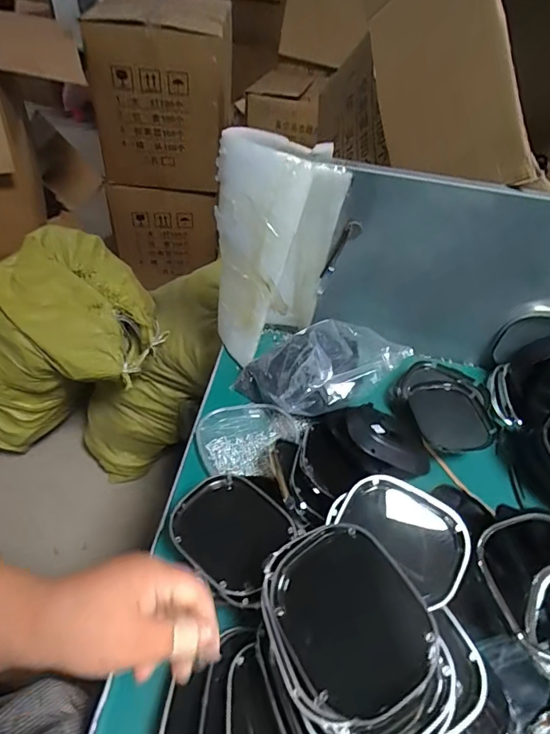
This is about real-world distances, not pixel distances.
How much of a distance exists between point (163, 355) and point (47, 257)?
431 millimetres

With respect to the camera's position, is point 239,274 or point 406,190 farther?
point 239,274

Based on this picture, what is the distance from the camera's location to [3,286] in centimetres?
115.2

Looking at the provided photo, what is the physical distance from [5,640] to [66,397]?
110.0 centimetres

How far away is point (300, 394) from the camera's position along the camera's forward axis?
0.630 m

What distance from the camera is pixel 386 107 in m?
0.827

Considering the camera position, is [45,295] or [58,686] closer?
[58,686]

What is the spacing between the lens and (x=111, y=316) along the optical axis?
1.095m

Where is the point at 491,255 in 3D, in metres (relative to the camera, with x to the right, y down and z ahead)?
(0.326, -0.168, 0.675)

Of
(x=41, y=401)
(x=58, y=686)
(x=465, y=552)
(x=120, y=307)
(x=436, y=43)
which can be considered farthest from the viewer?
(x=41, y=401)

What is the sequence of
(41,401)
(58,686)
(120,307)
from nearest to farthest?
(58,686), (120,307), (41,401)

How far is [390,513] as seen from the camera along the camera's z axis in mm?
516

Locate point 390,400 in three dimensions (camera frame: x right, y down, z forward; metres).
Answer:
(0.187, 0.055, 0.726)

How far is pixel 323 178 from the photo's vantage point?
1.916ft

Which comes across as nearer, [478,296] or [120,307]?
[478,296]

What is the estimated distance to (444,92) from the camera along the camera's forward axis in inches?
31.50

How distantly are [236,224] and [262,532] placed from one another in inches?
17.25

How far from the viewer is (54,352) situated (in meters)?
1.077

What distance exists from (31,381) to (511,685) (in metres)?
1.179

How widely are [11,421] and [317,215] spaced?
114.6cm

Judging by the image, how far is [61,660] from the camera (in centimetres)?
28.0

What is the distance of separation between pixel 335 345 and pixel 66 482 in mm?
1210

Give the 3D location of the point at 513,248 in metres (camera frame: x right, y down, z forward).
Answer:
(0.352, -0.175, 0.664)
